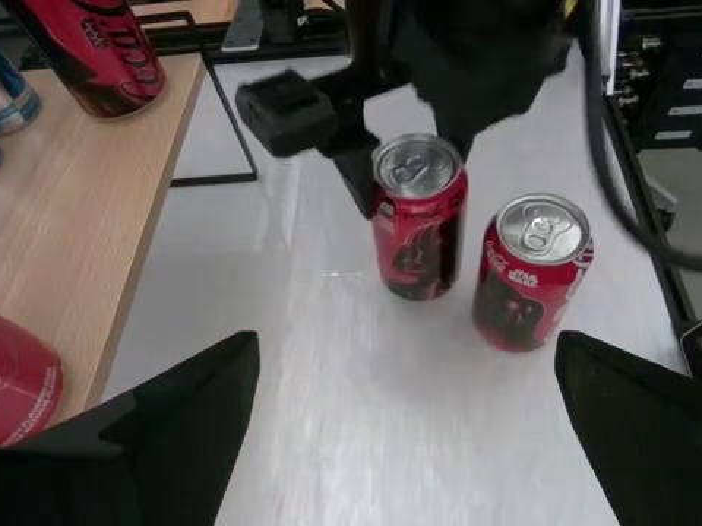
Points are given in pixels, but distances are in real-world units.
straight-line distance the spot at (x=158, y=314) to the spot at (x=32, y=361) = 0.233 m
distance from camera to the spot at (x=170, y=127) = 0.333 m
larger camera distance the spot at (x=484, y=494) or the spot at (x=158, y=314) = the spot at (x=158, y=314)
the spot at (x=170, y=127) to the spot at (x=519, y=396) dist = 0.317 m
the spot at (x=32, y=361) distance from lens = 0.198 m
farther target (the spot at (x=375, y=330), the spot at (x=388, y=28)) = the spot at (x=375, y=330)
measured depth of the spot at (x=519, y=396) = 0.345 m
